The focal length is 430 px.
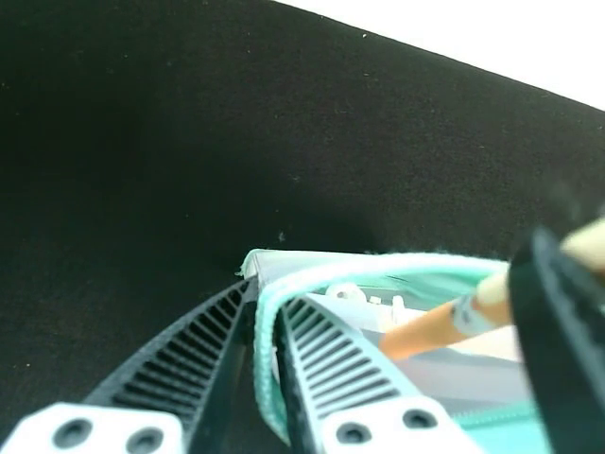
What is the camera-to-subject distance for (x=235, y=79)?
230 millimetres

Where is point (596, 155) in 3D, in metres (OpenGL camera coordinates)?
(0.184, 0.039, -0.261)

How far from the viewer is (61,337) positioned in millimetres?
221

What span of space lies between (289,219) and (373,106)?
0.079 metres

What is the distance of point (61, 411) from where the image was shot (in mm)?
73

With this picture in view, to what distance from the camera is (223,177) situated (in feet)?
0.758

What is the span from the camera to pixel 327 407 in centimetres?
8.3

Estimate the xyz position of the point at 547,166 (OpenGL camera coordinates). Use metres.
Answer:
(0.152, 0.032, -0.256)

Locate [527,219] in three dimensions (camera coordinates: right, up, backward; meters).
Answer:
(0.141, 0.000, -0.258)

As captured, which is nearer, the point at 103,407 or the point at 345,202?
the point at 103,407

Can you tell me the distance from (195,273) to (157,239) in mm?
27

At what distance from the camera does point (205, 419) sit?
0.280ft

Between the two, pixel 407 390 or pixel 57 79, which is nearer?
pixel 407 390

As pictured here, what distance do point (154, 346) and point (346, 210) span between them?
0.519 ft

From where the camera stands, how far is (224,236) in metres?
0.232

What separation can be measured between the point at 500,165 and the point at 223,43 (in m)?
0.171

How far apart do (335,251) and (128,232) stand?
11.1 centimetres

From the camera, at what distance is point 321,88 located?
0.236 metres

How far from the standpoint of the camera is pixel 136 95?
22.4 centimetres

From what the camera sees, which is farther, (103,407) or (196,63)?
(196,63)

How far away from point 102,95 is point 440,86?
184 millimetres
